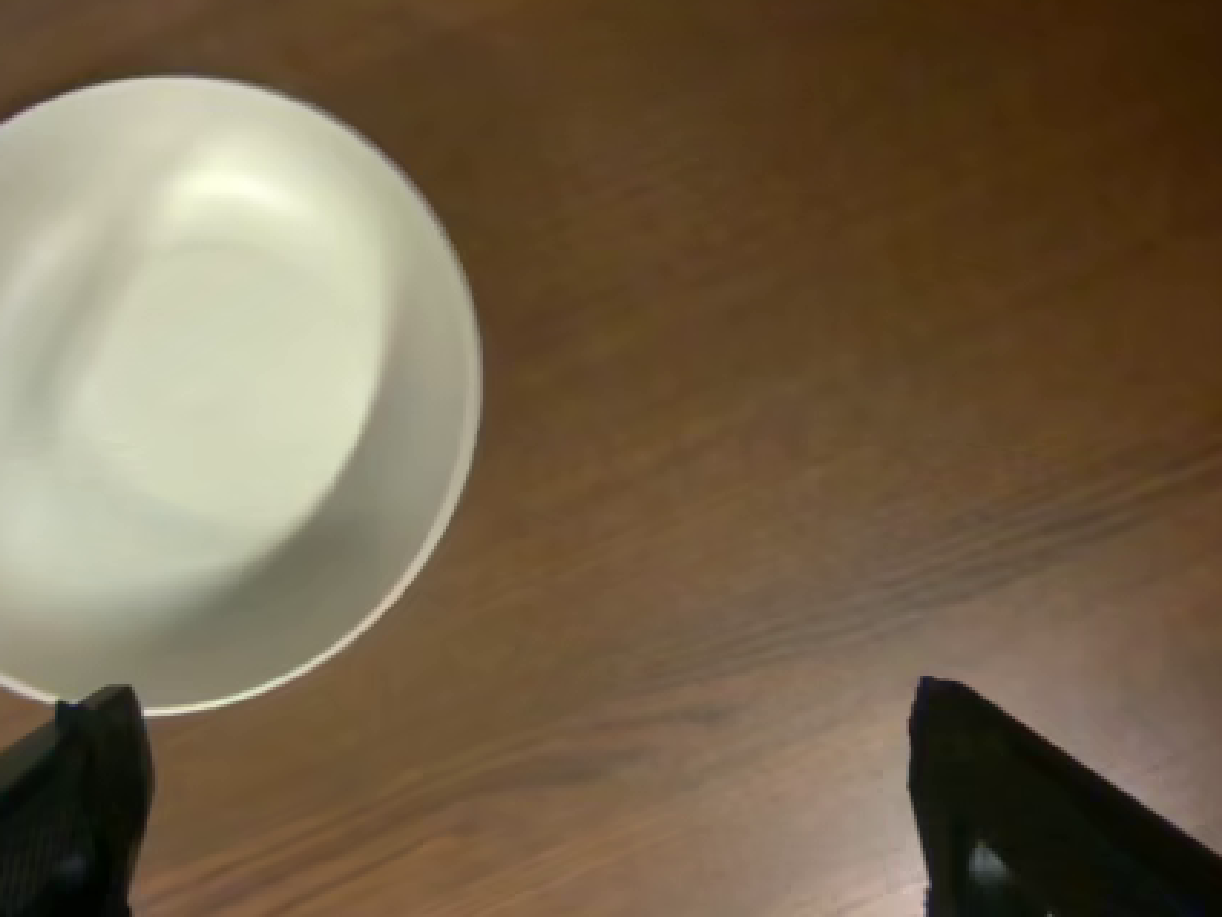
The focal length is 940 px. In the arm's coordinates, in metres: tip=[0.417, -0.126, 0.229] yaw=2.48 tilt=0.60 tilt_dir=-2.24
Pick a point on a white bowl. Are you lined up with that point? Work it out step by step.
White bowl: pixel (159, 395)
Where the gripper would land if lowered straight down: (505, 607)
Error right in the picture ≈ -0.127 m
Error up in the picture ≈ 0.075 m
Picture right, in the arm's axes = (cos(yaw), sin(yaw)) = (cos(2.48), sin(2.48)) = (-0.789, 0.614)
Picture up, in the arm's axes = (-sin(yaw), cos(yaw)) = (-0.614, -0.789)
Move = error right * picture right + error up * picture up = -0.127 * (-0.789, 0.614) + 0.075 * (-0.614, -0.789) = (0.054, -0.137) m
Goal = tip + move = (0.417, -0.126) + (0.054, -0.137) = (0.471, -0.263) m
Length of the move = sqrt(0.054^2 + (-0.137)^2) = 0.147 m
Lined up (within 0.02 m)? 0.147 >= 0.02, so no
